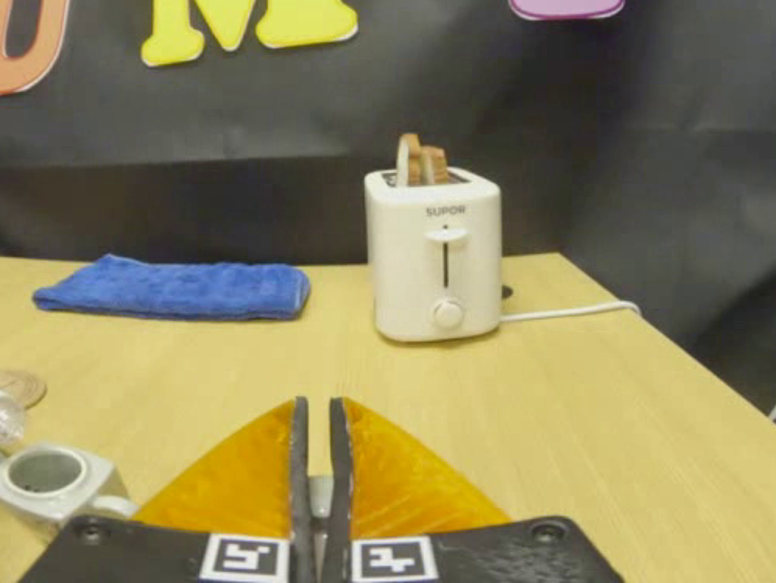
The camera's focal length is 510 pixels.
Could you tell me the width of the white toaster? Answer: 5 in
how far away is the white toaster from the camera in this shot Answer: 18 in
Of the folded blue towel and the open teapot, which is a longer way from the camera? Answer: The folded blue towel
